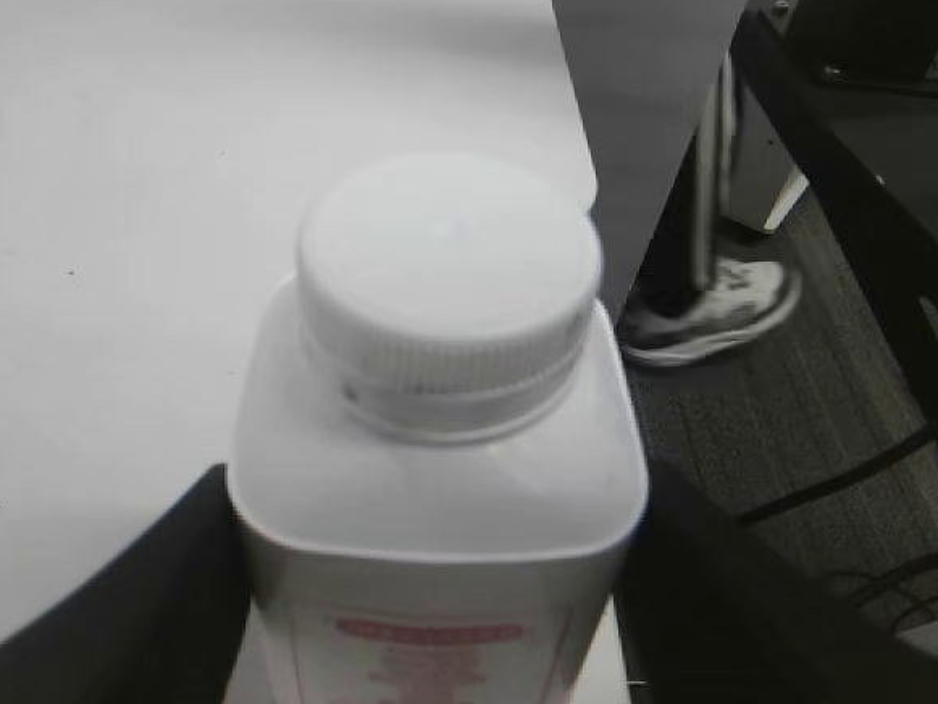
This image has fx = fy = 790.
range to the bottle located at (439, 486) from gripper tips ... 1.0 in.
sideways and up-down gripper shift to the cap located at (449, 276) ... 0.0 in right and 1.7 in up.
